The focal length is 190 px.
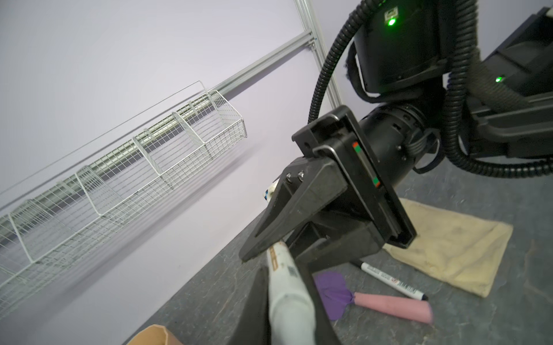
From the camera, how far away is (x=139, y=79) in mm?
472

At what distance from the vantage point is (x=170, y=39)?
49.5cm

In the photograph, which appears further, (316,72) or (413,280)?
(316,72)

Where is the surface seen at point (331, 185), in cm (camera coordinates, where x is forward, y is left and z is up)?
(11.2, -3.0, -0.8)

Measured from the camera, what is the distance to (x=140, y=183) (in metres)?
0.51

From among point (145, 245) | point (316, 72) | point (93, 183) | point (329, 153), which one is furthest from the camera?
point (316, 72)

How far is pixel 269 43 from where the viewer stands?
0.63 metres

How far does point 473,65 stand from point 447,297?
314 mm

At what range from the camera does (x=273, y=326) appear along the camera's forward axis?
0.06 meters

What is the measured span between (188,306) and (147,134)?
0.43 m

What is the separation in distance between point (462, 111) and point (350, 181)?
9.9 cm

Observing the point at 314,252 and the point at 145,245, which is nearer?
the point at 314,252

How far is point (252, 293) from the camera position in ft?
0.24

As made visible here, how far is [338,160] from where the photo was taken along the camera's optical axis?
0.11 meters

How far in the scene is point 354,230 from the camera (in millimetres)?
118

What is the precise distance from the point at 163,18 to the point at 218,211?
20.13 inches

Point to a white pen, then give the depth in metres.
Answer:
(289, 299), 0.061 metres

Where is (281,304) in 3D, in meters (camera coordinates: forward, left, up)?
(0.060, 0.000, -0.039)
